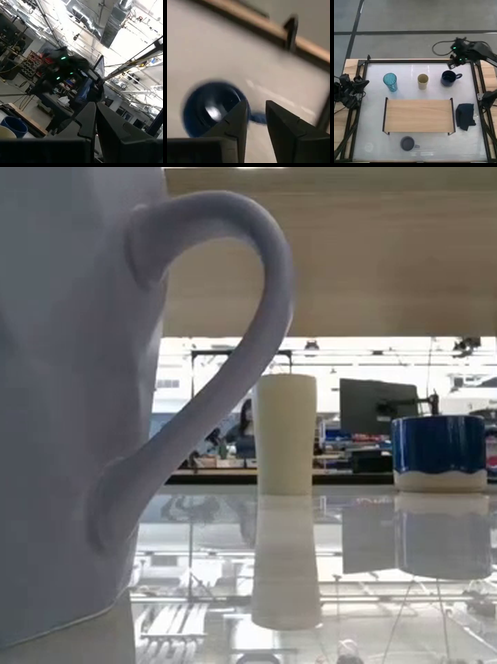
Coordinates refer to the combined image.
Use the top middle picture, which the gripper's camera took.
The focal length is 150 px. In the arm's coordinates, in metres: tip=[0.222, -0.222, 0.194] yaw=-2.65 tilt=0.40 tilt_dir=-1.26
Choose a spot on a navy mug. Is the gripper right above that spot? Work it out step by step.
Navy mug: pixel (212, 108)
Going straight down, the gripper lands at: (243, 93)
Gap right in the picture ≈ -0.057 m
Gap up in the picture ≈ -0.024 m
Picture right, in the arm's axes = (cos(yaw), sin(yaw)) = (cos(-2.65), sin(-2.65)) = (-0.882, -0.472)
Picture up, in the arm's axes = (-sin(yaw), cos(yaw)) = (0.472, -0.882)
Move = gap right · picture right + gap up · picture up = -0.057 · (-0.882, -0.472) + (-0.024) · (0.472, -0.882) = (0.039, 0.048) m
Target = tip + move = (0.222, -0.222) + (0.039, 0.048) = (0.261, -0.174) m
Length of the move = √(0.039² + 0.048²) = 0.062 m
Lined up (within 0.02 m)? 0.062 ≥ 0.02, so no
